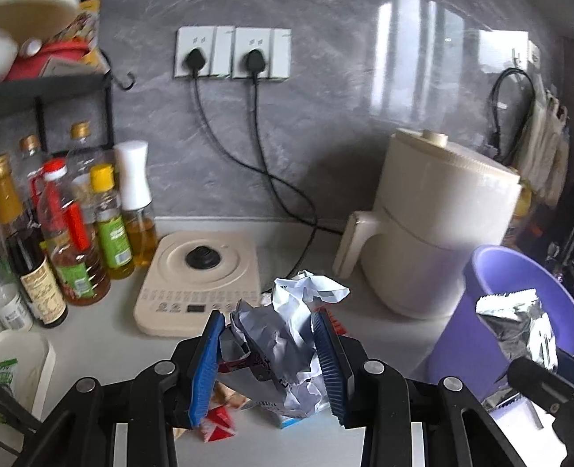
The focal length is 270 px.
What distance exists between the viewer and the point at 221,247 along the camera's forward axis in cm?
44.4

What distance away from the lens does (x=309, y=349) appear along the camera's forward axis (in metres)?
0.107

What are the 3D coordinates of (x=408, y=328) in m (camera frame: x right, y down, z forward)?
(0.186, 0.140, 0.364)

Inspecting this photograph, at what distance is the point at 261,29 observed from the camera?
0.330 m

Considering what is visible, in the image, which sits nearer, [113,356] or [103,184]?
[113,356]

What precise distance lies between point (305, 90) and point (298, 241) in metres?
0.275

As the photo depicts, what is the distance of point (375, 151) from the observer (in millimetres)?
469

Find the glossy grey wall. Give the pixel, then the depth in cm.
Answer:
[422,67], 39.1 cm

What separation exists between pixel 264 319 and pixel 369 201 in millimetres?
457

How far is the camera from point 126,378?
239 millimetres

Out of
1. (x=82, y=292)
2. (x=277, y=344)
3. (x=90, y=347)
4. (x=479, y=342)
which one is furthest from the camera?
(x=82, y=292)

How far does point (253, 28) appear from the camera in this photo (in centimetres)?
32.7

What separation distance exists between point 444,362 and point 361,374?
10.44 inches

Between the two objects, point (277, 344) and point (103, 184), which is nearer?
point (277, 344)

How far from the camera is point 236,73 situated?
360mm

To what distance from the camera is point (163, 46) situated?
0.319m

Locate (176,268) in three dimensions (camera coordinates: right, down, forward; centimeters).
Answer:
(-16.7, 5.2, 38.6)

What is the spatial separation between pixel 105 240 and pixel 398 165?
0.442 m
